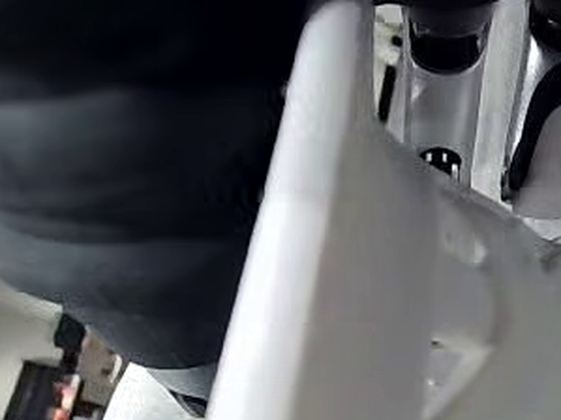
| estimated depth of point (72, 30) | 4.6 cm |
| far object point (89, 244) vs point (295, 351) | Point (89, 244) |
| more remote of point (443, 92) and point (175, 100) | Point (443, 92) |
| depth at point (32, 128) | 5.2 cm |
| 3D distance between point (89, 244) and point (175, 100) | 2.4 cm |
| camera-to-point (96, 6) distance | 4.5 cm |
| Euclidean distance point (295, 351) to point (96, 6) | 2.8 cm |
